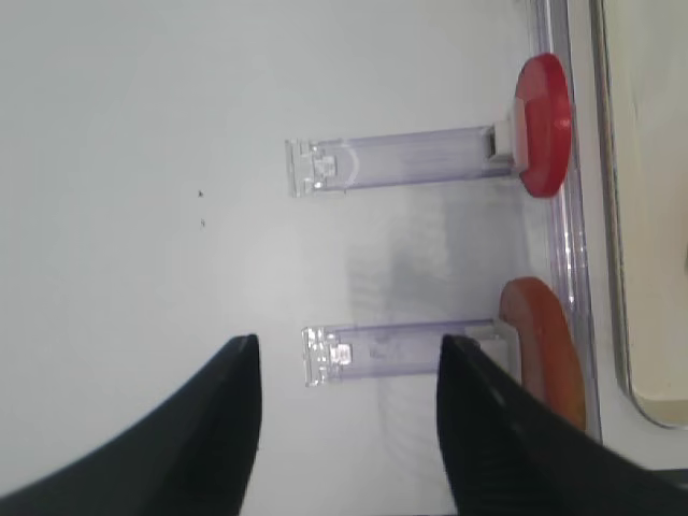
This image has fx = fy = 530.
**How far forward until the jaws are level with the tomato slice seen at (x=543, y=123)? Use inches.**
7.1 in

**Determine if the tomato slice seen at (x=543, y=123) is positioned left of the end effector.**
no

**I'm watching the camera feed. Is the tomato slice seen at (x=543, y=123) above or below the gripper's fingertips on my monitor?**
above

